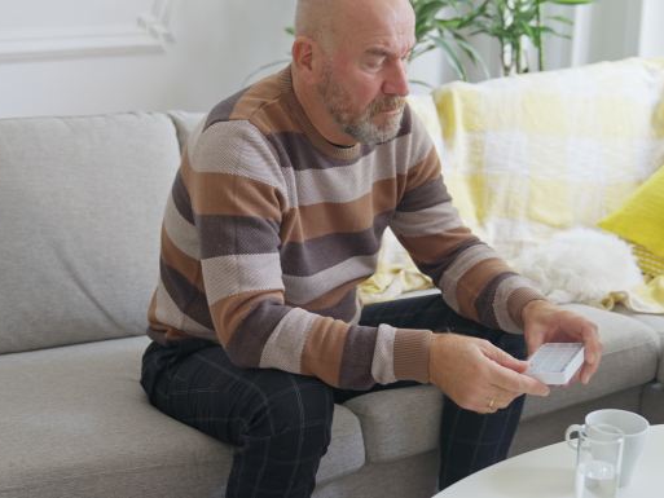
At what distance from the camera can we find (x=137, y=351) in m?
2.06

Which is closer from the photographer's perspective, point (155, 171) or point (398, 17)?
point (398, 17)

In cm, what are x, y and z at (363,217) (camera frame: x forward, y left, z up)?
(180, -5, 5)

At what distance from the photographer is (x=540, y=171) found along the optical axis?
2.63m

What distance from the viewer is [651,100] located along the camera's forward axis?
281 cm

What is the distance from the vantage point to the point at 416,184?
6.24 feet

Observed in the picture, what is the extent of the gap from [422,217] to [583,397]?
49 cm

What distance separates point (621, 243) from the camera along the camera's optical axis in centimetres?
241

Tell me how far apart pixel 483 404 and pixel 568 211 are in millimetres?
1284

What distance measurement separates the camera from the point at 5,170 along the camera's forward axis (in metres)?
2.07

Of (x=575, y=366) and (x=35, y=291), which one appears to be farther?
(x=35, y=291)

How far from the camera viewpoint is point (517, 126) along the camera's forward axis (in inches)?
103

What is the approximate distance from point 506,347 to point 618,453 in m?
0.50

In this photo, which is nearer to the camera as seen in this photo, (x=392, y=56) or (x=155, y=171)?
(x=392, y=56)

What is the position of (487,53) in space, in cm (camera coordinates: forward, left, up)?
(352, -50, 63)

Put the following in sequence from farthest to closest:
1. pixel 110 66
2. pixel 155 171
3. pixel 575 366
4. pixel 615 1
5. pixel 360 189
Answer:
1. pixel 615 1
2. pixel 110 66
3. pixel 155 171
4. pixel 360 189
5. pixel 575 366

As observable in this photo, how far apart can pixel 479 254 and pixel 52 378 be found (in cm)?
78

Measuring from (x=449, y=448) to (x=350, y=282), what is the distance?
0.32 m

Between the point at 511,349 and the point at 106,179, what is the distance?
0.88 meters

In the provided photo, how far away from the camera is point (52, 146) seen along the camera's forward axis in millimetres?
2138

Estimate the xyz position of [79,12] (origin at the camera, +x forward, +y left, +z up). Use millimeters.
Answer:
(2681, 626, 588)

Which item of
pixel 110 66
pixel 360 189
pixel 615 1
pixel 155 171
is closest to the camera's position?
pixel 360 189

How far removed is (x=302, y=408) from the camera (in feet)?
5.10
